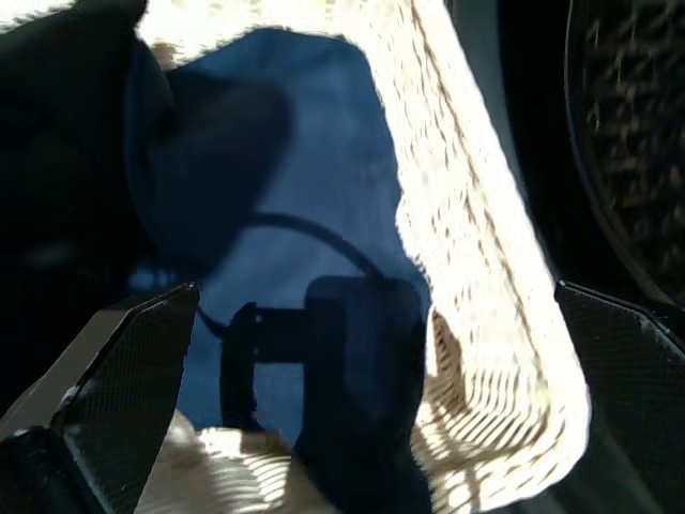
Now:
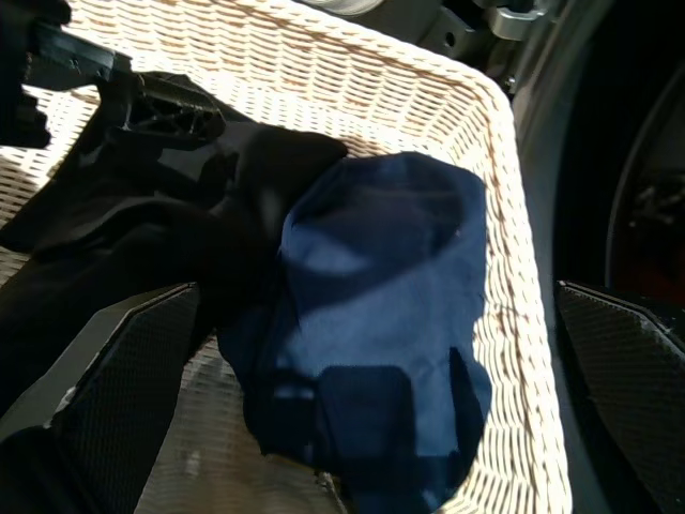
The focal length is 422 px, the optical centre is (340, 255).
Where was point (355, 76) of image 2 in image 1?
out of view
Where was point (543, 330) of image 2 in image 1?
[518, 207]
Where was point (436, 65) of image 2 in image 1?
out of view
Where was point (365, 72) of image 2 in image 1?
out of view
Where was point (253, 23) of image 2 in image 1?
out of view
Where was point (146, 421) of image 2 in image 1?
on the gripper
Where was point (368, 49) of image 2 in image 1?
out of view
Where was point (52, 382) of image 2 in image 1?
on the gripper
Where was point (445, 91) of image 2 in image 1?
out of view
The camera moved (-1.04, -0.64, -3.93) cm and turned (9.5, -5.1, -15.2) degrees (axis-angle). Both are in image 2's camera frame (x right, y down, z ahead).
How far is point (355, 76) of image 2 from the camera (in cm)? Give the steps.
Match in image 1: out of view, so can't triangulate
Estimated depth ≈ 32.5 cm
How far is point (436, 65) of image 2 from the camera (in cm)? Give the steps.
Match in image 1: out of view, so can't triangulate
Estimated depth ≈ 31.8 cm
